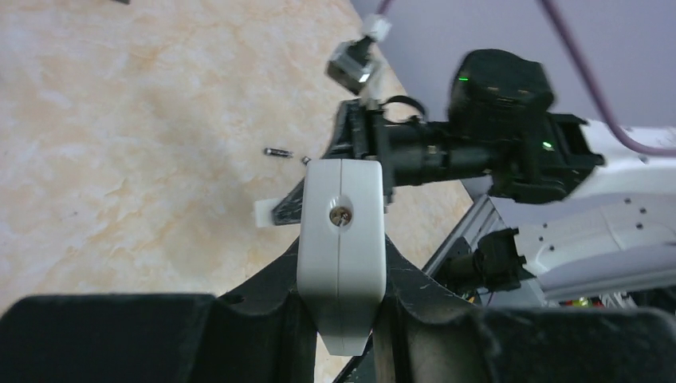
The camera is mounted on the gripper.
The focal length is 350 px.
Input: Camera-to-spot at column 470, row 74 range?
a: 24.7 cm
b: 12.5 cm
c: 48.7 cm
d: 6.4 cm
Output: a: 24.7 cm
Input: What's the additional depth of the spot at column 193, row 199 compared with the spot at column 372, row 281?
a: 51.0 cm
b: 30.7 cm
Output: b: 30.7 cm
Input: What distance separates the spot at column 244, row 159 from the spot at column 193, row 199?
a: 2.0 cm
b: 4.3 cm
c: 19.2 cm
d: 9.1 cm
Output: d: 9.1 cm
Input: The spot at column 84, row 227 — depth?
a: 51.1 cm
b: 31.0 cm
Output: b: 31.0 cm
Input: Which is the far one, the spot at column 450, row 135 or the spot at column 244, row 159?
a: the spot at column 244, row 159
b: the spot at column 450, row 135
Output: a: the spot at column 244, row 159
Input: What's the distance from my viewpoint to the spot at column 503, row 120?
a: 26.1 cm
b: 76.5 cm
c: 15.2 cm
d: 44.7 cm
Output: a: 26.1 cm
